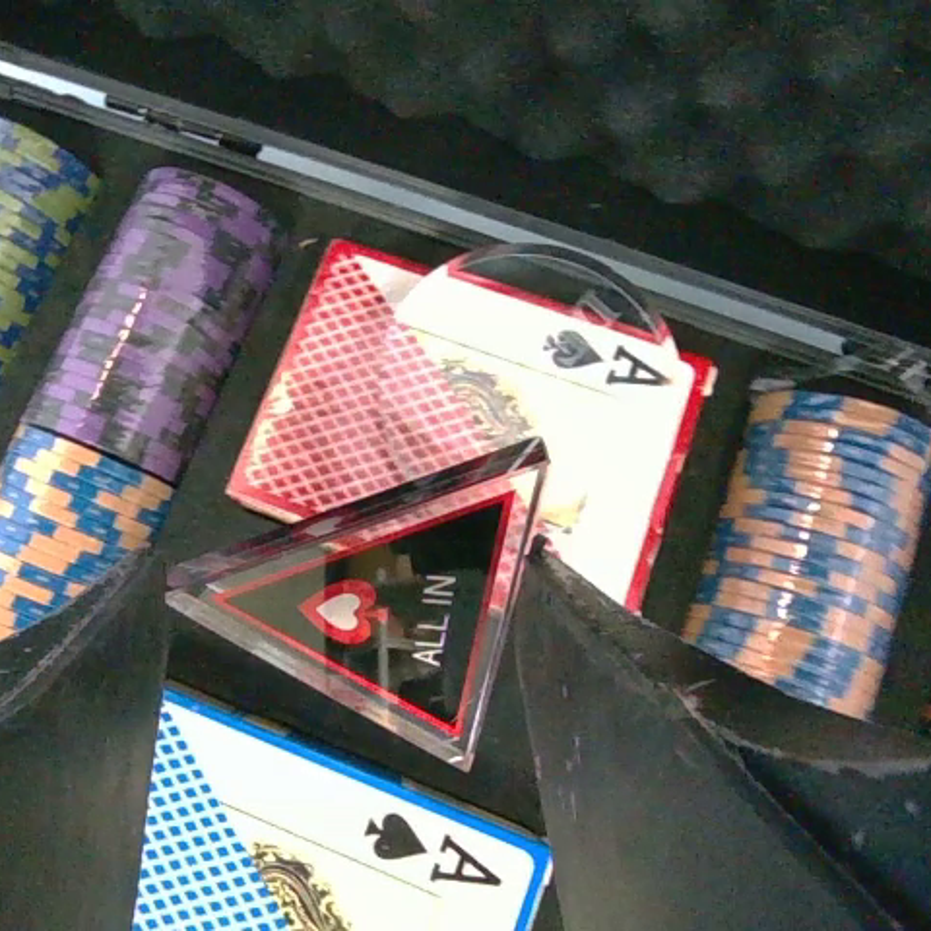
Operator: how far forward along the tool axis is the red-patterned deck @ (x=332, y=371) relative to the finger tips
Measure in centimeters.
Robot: About 5.4 cm
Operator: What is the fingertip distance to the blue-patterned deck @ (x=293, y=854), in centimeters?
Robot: About 6.2 cm
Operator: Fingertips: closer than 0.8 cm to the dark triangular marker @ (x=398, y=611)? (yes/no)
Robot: No
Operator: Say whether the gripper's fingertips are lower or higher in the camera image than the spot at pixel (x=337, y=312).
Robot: Lower
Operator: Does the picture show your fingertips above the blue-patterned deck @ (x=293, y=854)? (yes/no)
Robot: Yes
